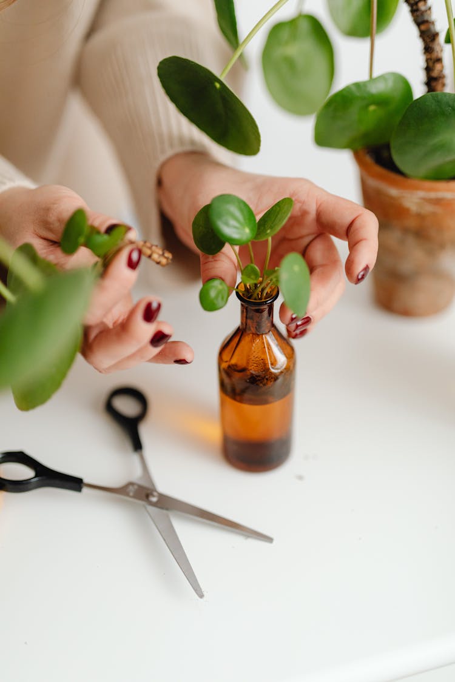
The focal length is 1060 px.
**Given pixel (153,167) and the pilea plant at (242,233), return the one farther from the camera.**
pixel (153,167)

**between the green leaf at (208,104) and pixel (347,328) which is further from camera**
pixel (347,328)

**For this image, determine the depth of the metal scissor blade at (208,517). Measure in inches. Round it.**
26

